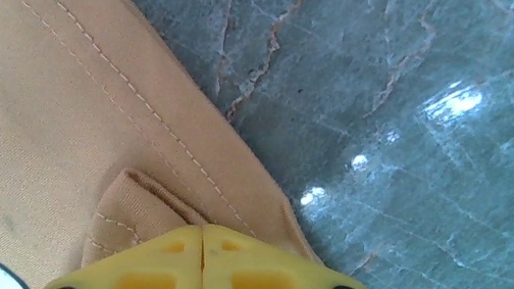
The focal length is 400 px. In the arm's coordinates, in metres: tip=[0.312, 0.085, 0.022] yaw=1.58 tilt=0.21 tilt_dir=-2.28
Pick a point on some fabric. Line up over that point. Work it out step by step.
Fabric: pixel (26, 84)
Spot straight below the gripper: (209, 225)
Gap right in the image ≈ -0.043 m
Gap up in the image ≈ 0.036 m
Image right, in the arm's axes = (cos(yaw), sin(yaw)) = (cos(1.58), sin(1.58)) = (-0.009, 1.000)
Image up, in the arm's axes = (-sin(yaw), cos(yaw)) = (-1.000, -0.009)
Move = gap right · image right + gap up · image up = -0.043 · (-0.009, 1.000) + 0.036 · (-1.000, -0.009) = (-0.036, -0.043) m
Target = tip + move = (0.312, 0.085) + (-0.036, -0.043) = (0.276, 0.042) m
Length of the move = √((-0.036)² + (-0.043)²) = 0.056 m
Lined up already (within 0.02 m)? 0.056 ≥ 0.02, so no
